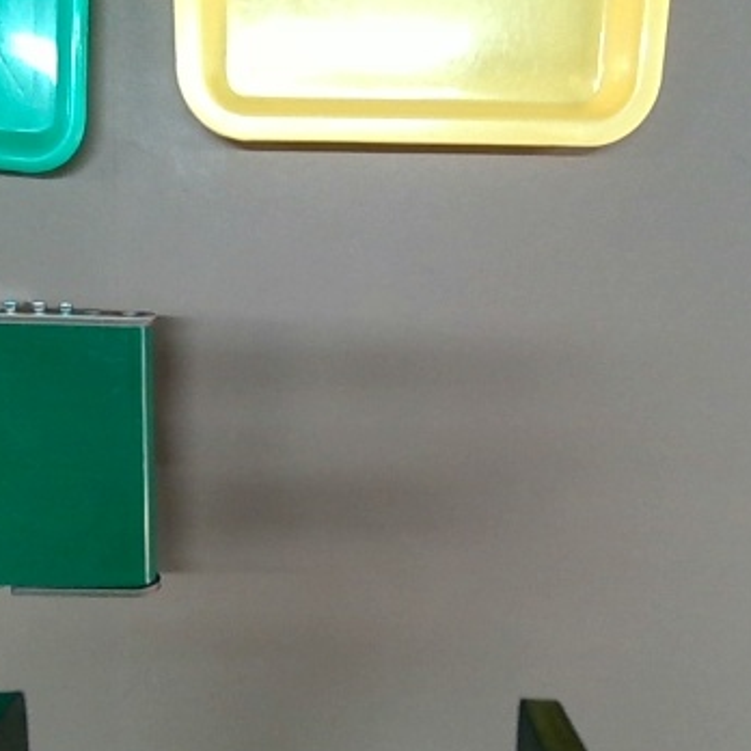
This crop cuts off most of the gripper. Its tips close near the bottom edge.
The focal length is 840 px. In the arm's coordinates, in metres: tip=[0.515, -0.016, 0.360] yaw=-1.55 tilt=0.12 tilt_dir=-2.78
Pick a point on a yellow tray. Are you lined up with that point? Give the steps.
Yellow tray: pixel (346, 18)
Going straight down, the gripper lands at: (288, 379)
Offset right in the image ≈ 0.038 m
Offset up in the image ≈ 0.206 m
Image right, in the arm's axes = (cos(yaw), sin(yaw)) = (cos(-1.55), sin(-1.55)) = (0.021, -1.000)
Image up, in the arm's axes = (-sin(yaw), cos(yaw)) = (1.000, 0.021)
Move = offset right * image right + offset up * image up = 0.038 * (0.021, -1.000) + 0.206 * (1.000, 0.021) = (0.207, -0.034) m
Target = tip + move = (0.515, -0.016) + (0.207, -0.034) = (0.722, -0.050) m
Distance to move = sqrt(0.207^2 + (-0.034)^2) = 0.210 m
Lined up (within 0.02 m)? 0.210 >= 0.02, so no
